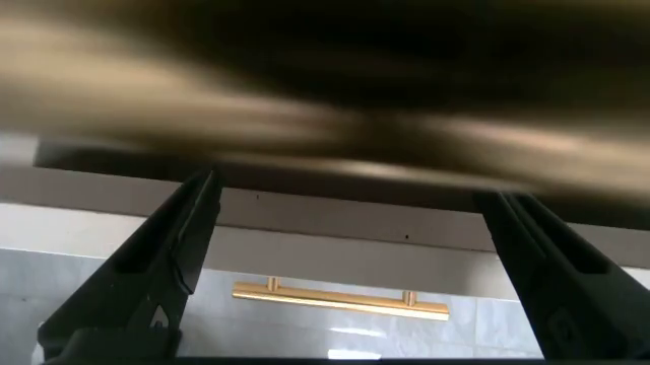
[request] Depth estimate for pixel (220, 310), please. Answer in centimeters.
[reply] around 64.5 cm
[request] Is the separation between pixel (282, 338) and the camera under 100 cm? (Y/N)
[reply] Y
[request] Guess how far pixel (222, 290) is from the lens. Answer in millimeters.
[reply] around 651 mm
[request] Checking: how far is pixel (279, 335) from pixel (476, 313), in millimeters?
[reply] around 393 mm
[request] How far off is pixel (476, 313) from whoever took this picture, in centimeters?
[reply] around 65.4 cm
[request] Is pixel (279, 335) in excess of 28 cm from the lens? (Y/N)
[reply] Y
